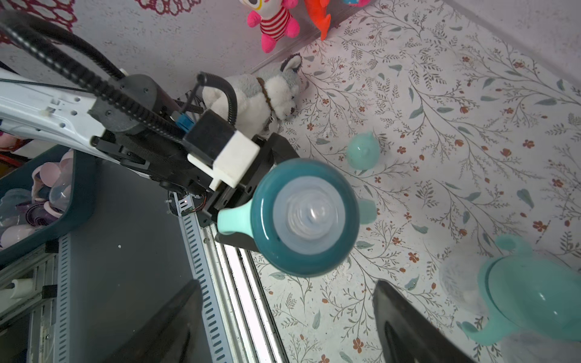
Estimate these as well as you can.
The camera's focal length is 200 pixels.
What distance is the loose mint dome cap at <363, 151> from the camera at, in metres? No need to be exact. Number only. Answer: 0.40
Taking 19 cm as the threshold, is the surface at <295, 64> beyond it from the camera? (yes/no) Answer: yes
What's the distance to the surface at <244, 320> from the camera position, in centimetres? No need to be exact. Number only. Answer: 40
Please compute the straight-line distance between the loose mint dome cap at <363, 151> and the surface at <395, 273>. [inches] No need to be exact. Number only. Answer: 8
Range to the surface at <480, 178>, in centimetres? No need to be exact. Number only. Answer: 38
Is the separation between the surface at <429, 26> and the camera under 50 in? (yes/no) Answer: yes
